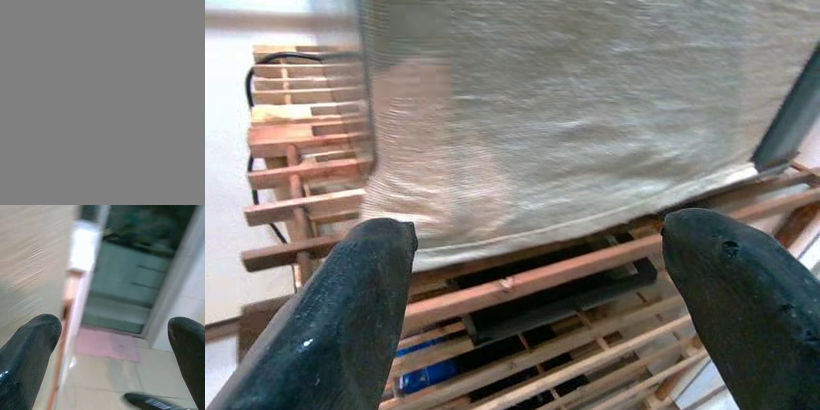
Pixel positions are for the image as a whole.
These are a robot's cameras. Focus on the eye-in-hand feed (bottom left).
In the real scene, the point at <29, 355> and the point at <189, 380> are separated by 6.9 cm, point to point.
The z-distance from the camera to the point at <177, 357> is 9.1 cm.
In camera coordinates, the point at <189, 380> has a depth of 7.8 cm.
